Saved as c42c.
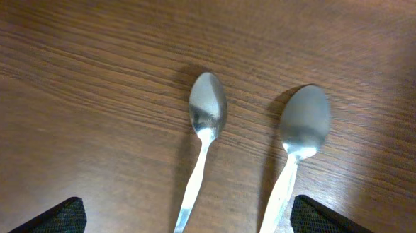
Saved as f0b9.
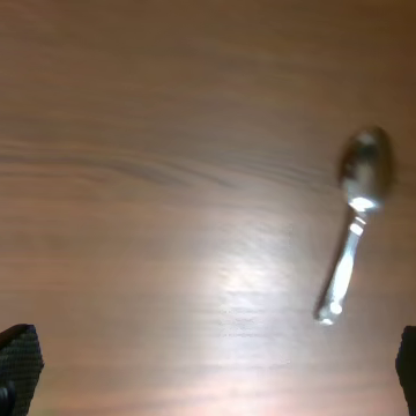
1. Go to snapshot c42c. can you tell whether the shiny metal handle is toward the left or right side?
Right.
